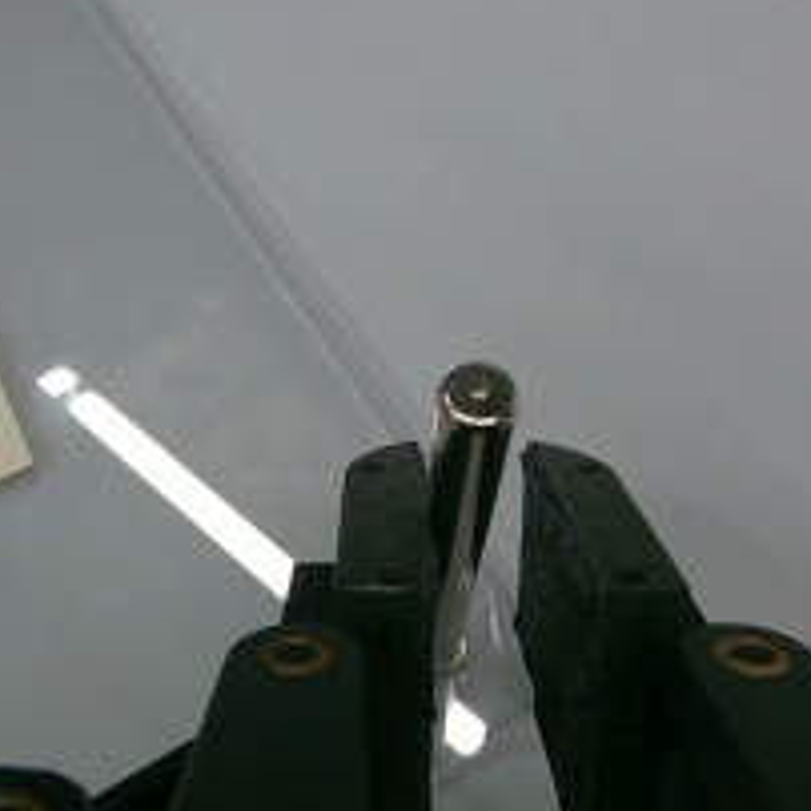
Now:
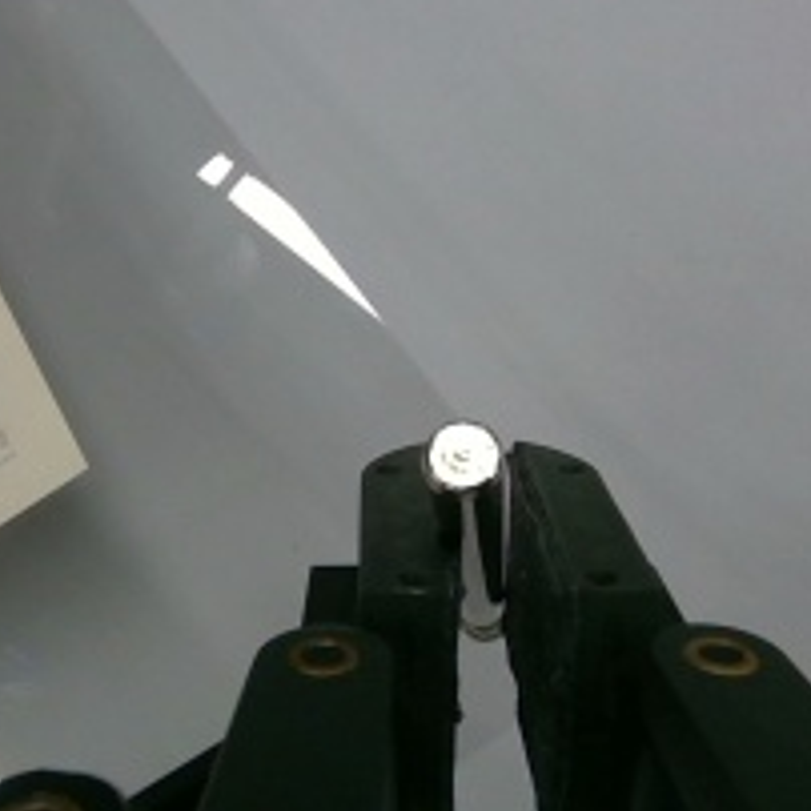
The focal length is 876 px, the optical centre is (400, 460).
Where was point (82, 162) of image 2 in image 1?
[60, 92]
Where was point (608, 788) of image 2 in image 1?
on the gripper
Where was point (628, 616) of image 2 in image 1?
on the gripper
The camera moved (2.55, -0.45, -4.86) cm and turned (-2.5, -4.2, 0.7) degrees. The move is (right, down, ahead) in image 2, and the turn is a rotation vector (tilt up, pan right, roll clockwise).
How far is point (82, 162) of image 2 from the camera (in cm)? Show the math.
Match in image 1: (60, 92)
Lens distortion: small
Corrected for the turn = (60, 92) rotated by (2.5, 4.2, -0.7) degrees = (122, 60)
Parallax in y = 60 - 162 = -102 px
Pixels from centre = 60 - 460 = -400 px
Depth = (focal length × move down - pixels from centre × move ahead) / parallax = (876 × (-0.45) - (-400) × (-4.86)) / (-102) = (-394.2 - 1944) / (-102) = -2338.2 / (-102) = 22.9 cm
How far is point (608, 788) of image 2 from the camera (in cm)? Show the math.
Match in image 1: it moves with the camera, so can't triangulate
Estimated depth ≈ 7.8 cm
